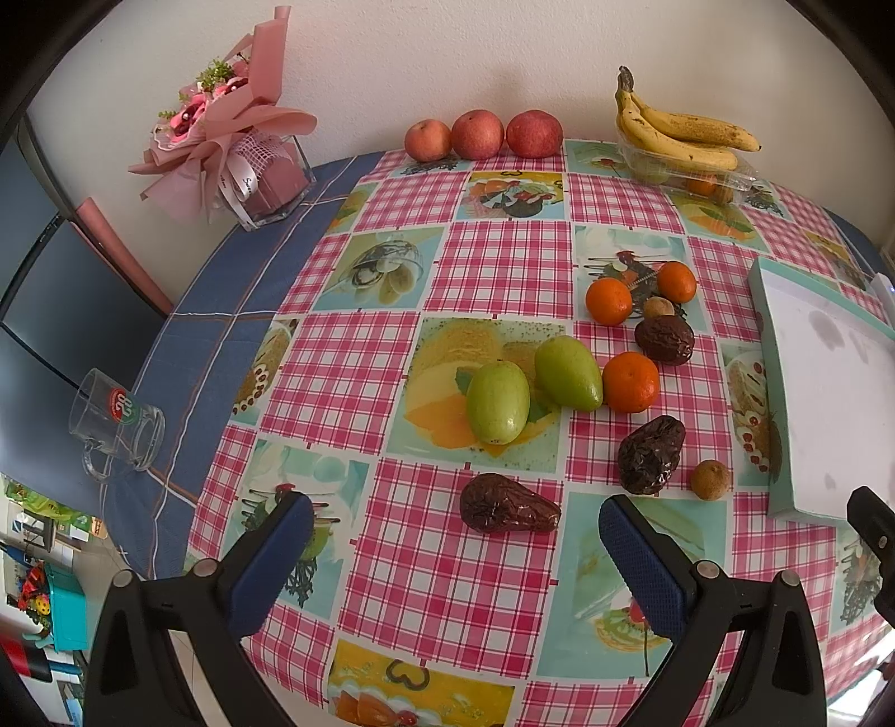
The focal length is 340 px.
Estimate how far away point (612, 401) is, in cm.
19.4
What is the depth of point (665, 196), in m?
0.295
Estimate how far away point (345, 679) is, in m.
0.153
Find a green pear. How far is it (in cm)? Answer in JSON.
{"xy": [566, 372], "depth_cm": 19.5}
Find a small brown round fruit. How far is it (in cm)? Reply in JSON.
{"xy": [713, 478], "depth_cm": 15.3}
